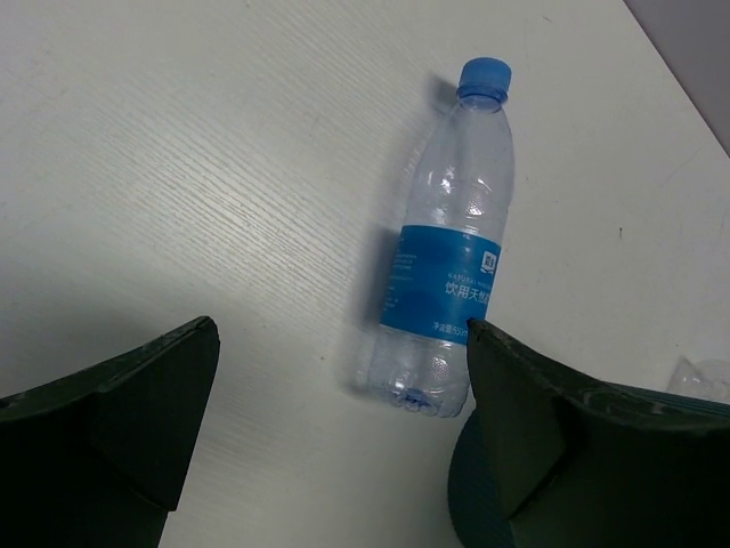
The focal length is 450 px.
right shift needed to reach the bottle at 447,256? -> Yes
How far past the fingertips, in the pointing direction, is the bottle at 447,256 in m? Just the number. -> 0.090
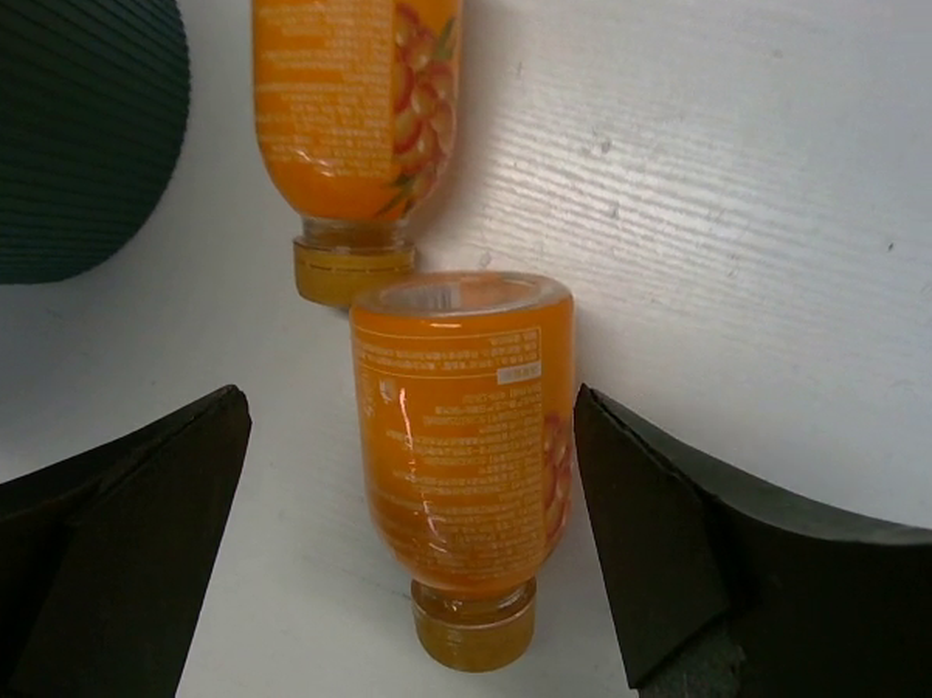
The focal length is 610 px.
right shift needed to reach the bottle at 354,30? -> No
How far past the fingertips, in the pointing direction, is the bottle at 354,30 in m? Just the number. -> 0.082
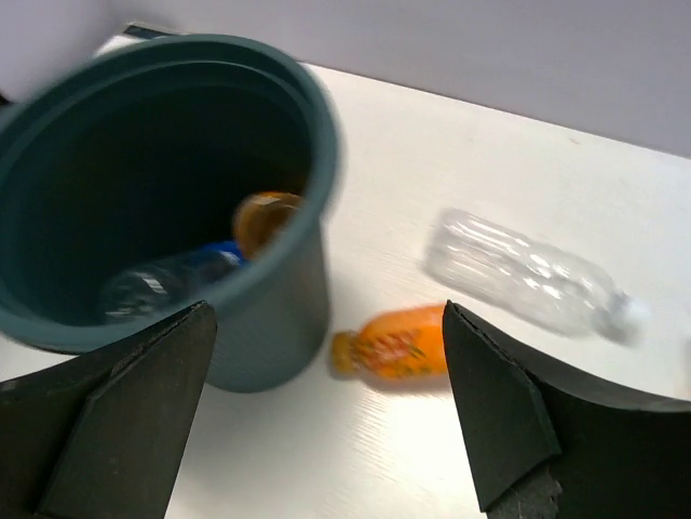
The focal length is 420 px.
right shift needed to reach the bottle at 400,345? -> Yes
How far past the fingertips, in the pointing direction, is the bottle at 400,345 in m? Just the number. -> 0.094
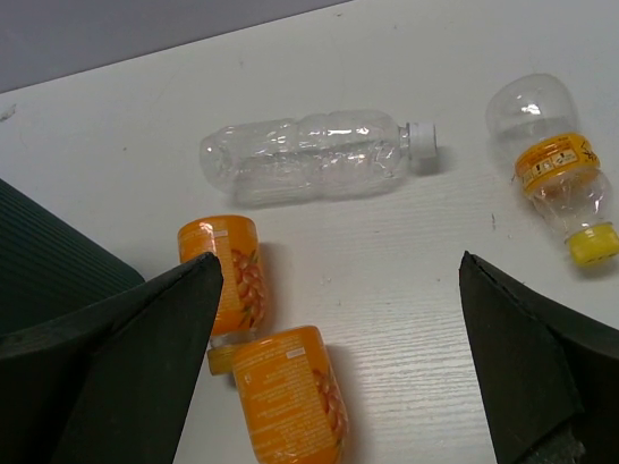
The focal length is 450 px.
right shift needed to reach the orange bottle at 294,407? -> No
